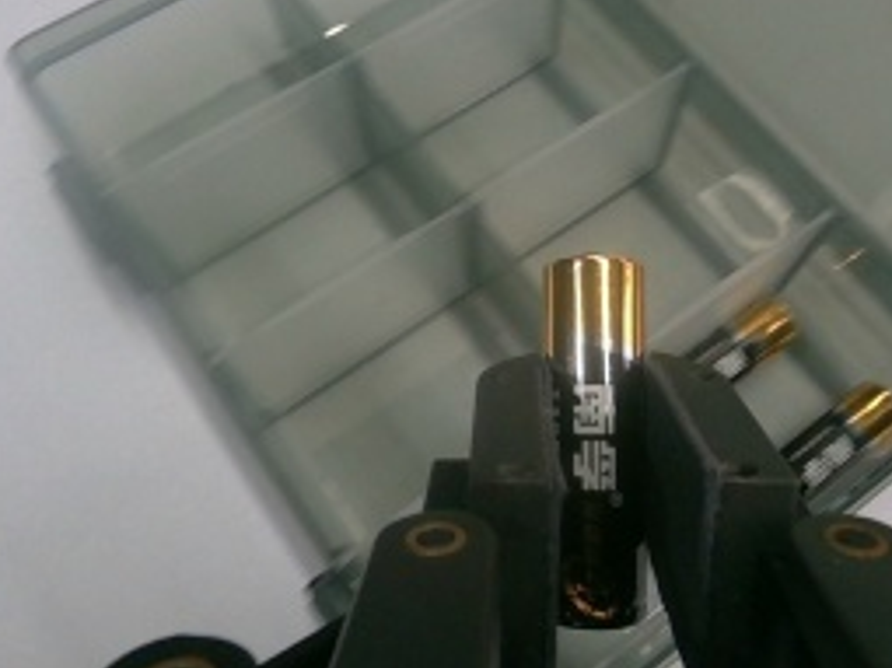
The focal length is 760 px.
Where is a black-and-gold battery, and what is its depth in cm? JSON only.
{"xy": [592, 285], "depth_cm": 9.1}
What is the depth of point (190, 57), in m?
0.203
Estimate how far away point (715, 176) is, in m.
0.212
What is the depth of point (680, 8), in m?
0.230
